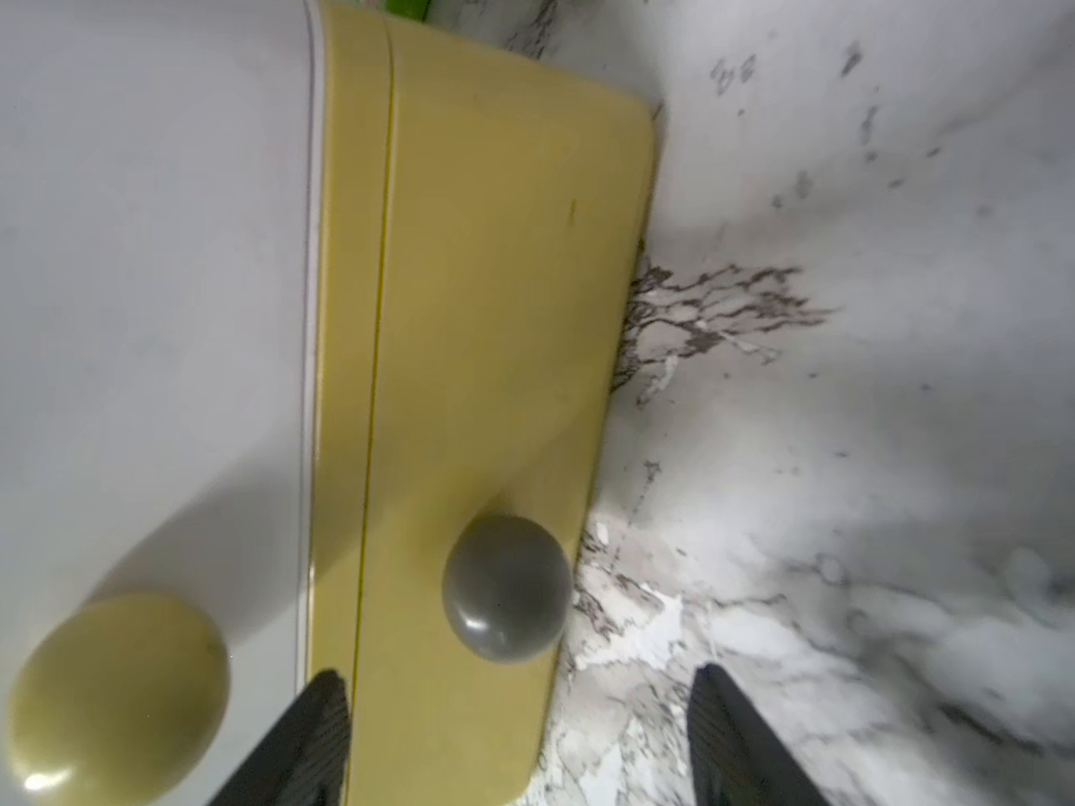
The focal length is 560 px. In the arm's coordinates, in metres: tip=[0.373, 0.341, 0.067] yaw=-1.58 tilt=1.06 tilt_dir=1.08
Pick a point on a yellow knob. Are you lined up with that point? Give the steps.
Yellow knob: at (118, 695)
Spot straight below the gripper: (699, 637)
Offset right in the image ≈ -0.014 m
Offset up in the image ≈ 0.012 m (measured parallel to the ground, though from here the point appears below the landing spot)
Image right, in the arm's axes = (cos(yaw), sin(yaw)) = (cos(-1.58), sin(-1.58)) = (-0.009, -1.000)
Image up, in the arm's axes = (-sin(yaw), cos(yaw)) = (1.000, -0.009)
Move = offset right × image right + offset up × image up = -0.014 × (-0.009, -1.000) + 0.012 × (1.000, -0.009) = (0.012, 0.014) m
Target = tip + move = (0.373, 0.341) + (0.012, 0.014) = (0.385, 0.355) m
Distance to move = √(0.012² + 0.014²) = 0.018 m
Lined up (within 0.02 m)? 0.018 < 0.02, so yes
